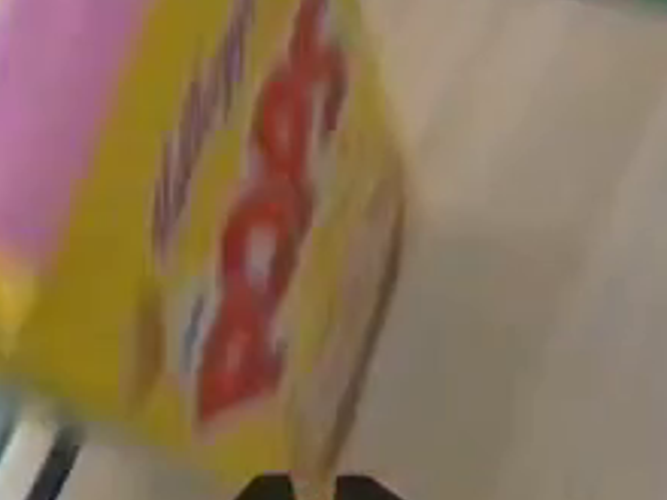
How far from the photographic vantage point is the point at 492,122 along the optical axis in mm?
210

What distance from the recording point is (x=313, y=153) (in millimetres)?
144

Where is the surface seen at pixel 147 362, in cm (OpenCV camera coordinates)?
(-2.2, 1.3, 11.1)

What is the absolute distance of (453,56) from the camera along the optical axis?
0.714 ft

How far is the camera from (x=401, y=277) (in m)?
0.202

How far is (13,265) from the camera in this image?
0.281ft

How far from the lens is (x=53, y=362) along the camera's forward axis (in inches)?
3.66

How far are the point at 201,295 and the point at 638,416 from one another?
3.91 inches

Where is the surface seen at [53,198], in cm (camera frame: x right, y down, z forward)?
(-2.6, -0.5, 8.9)

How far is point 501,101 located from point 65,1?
137mm

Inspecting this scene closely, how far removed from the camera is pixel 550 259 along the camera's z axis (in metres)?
0.198

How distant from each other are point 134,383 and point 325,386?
0.069 metres

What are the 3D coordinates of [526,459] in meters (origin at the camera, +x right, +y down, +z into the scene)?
(0.035, 0.039, 0.184)

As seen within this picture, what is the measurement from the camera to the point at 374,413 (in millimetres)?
192

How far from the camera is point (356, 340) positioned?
0.605 feet
